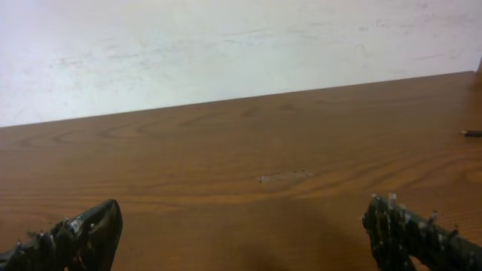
- From the fingertips, how far forward (along the gripper axis) is the wooden side board seen at (242, 178), in mm?
= 228
- State the lateral offset of the wooden side board seen at (242, 178) with respect to the gripper tips. (Unit: mm) Count left as positive.
= -3
